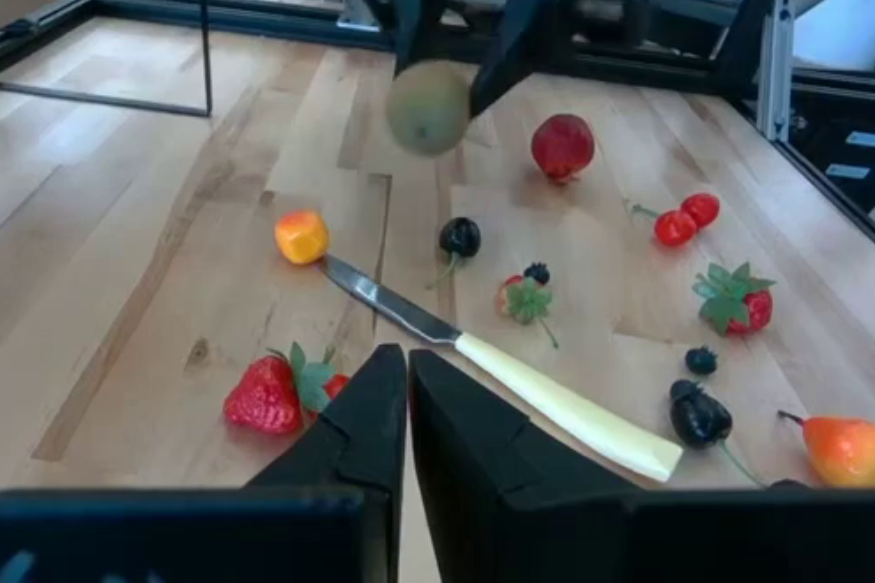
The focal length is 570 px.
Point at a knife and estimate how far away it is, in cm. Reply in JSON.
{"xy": [623, 442], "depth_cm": 24.6}
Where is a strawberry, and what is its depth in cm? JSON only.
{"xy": [736, 310], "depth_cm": 31.6}
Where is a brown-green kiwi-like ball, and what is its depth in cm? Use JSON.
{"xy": [426, 105], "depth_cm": 32.2}
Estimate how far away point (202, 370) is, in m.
0.269
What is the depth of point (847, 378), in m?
0.305
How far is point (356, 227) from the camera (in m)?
0.374
